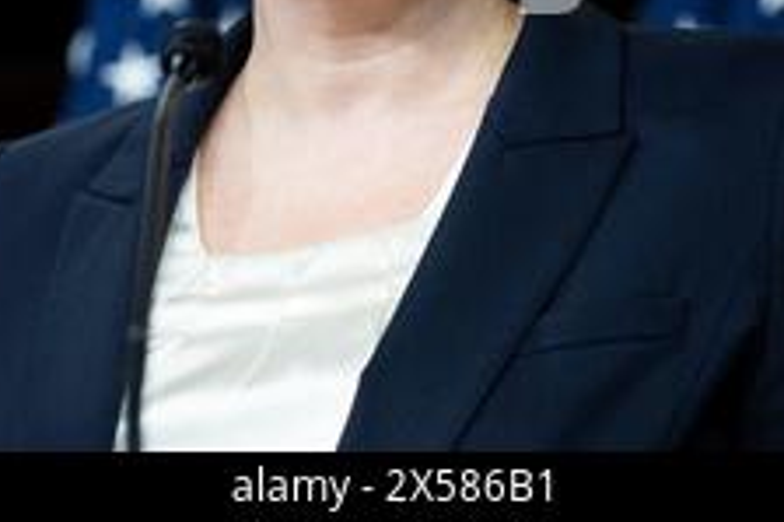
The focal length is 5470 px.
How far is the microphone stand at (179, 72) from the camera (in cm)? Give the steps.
Endpoints: (212, 25), (123, 443)
Real span ≈ 16.9 cm
Apparent span = √((212 - 123)² + (443 - 25)²) = 427 px
Distance from the camera = focal length · real span / apparent span = 5470 · 16.9 / 427 = 216.5 cm
